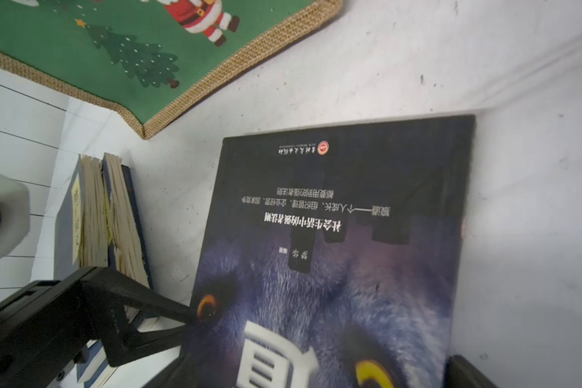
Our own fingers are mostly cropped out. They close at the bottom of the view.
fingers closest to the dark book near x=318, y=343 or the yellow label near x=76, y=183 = The dark book.
